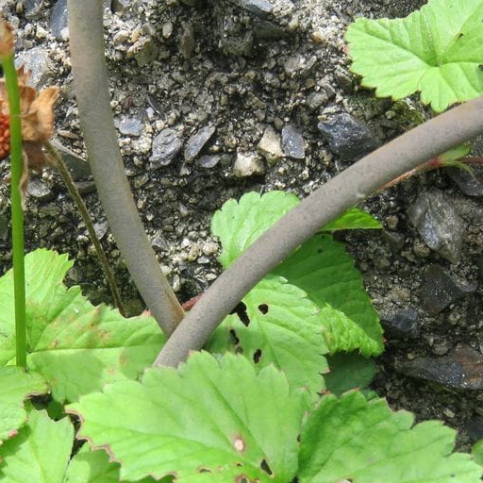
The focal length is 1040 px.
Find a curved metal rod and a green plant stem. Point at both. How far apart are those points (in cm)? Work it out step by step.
Curved metal rod: pixel (370, 182), depth ≈ 9.0 cm
Green plant stem: pixel (17, 205), depth ≈ 9.5 cm
Offset across the image ≈ 3.2 cm
Depth offset = 9.5 - 9.0 = 0.5 cm
Total distance = sqrt(offset across the image^2 + depth offset^2) = sqrt(3.2^2 + 0.5^2) = 3.2 cm
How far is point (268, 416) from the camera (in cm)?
10.1
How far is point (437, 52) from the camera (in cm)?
11.8
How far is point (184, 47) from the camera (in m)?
0.127
